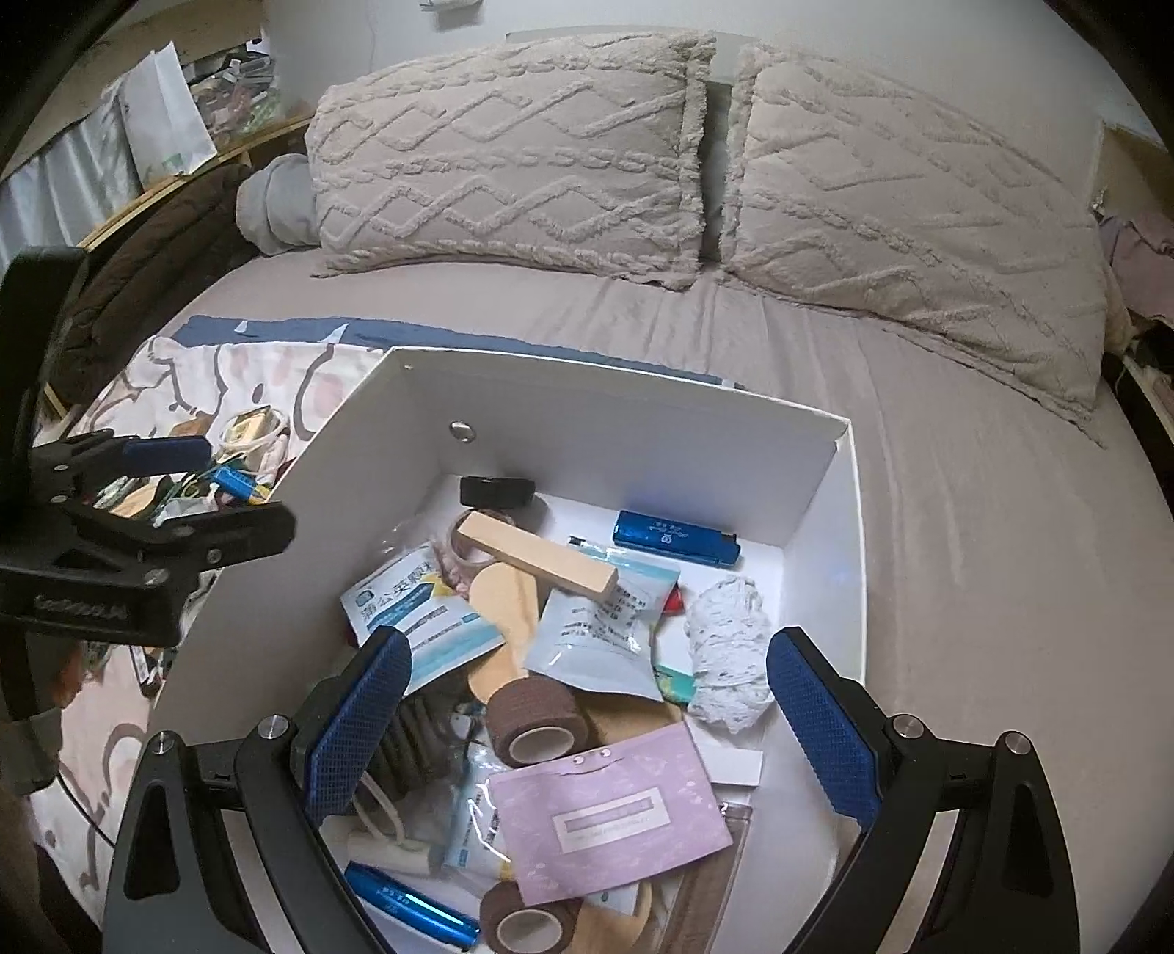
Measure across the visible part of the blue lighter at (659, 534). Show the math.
Actual size ≈ 8.1 cm
Opposite edges: (615, 525), (739, 553)
Size in pixels = √((739 - 615)² + (553 - 525)²) = 127 px
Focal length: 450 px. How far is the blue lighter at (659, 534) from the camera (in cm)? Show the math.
Distance = focal length · actual size / size in pixels = 450 · 8.1 / 127 = 28.7 cm
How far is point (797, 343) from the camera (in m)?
0.448
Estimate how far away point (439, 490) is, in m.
0.319
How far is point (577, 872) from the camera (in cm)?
14.5
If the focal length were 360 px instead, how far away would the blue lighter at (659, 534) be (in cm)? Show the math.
Distance = focal length · actual size / size in pixels = 360 · 8.1 / 127 = 23.0 cm
